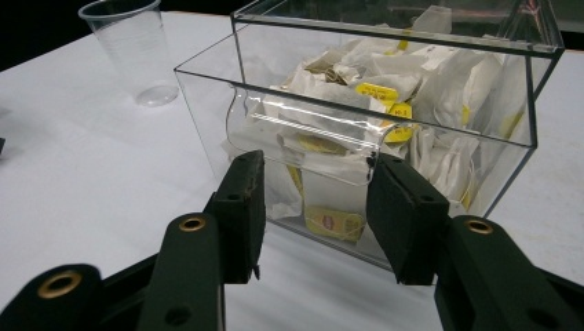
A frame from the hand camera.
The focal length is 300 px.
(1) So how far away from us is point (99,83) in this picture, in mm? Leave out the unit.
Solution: 366
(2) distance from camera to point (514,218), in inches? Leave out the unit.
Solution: 7
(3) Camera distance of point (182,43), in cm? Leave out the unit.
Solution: 44
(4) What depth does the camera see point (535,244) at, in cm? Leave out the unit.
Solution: 18
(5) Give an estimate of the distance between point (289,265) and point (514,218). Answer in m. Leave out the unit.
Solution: 0.15
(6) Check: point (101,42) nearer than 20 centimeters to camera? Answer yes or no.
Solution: No
